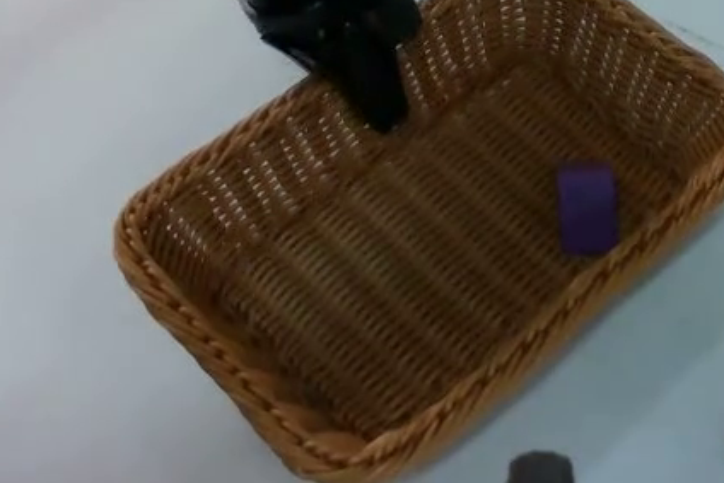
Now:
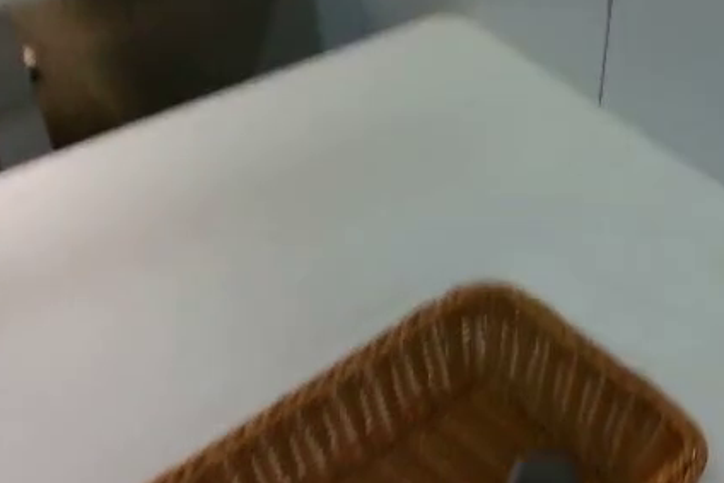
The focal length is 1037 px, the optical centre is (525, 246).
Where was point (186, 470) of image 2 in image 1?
[211, 153]
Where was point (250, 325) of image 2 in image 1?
out of view
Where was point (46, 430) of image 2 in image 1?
[66, 108]
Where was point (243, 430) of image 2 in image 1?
[267, 113]
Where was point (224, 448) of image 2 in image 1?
[249, 130]
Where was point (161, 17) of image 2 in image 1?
out of view
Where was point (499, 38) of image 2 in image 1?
out of view
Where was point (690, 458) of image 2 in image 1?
out of view
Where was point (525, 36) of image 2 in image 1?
out of view
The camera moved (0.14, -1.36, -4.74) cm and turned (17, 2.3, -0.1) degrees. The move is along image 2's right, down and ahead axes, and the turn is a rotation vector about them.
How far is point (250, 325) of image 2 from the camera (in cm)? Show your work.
Match in image 1: out of view, so can't triangulate
Depth by eye ~ 72.3 cm
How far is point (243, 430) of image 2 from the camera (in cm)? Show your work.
Match in image 1: (267, 113)
Lens distortion: small
Corrected for the turn = (267, 113) rotated by (-17, -2.3, 0.1) degrees = (220, 423)
Disparity in x = 220 - 243 = -23 px
Pixels from centre = 220 - 525 = -305 px
Depth = (focal length * move right - pixels from centre * move ahead) / disparity = (1037 * 0.14 - (-305) * (-4.74)) / (-23) = (145.18 - 1445.7) / (-23) = -1300.52 / (-23) = 56.5 cm
